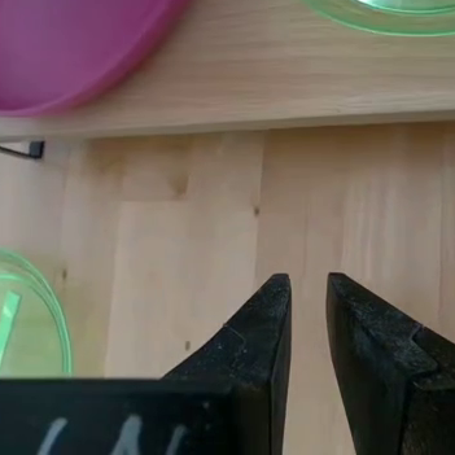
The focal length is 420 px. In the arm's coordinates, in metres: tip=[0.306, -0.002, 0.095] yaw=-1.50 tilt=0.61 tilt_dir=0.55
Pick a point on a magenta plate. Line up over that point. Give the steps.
Magenta plate: pixel (35, 40)
Going straight down, the gripper lands at: (357, 301)
Gap right in the picture ≈ -0.163 m
Gap up in the picture ≈ 0.142 m
Picture right, in the arm's axes = (cos(yaw), sin(yaw)) = (cos(-1.50), sin(-1.50)) = (0.071, -0.997)
Picture up, in the arm's axes = (-sin(yaw), cos(yaw)) = (0.997, 0.071)
Move = gap right × picture right + gap up × picture up = -0.163 × (0.071, -0.997) + 0.142 × (0.997, 0.071) = (0.130, 0.173) m
New position = tip + move = (0.306, -0.002) + (0.130, 0.173) = (0.436, 0.171) m
Distance to move = √(0.130² + 0.173²) = 0.216 m
Lined up already (within 0.02 m)? 0.216 ≥ 0.02, so no
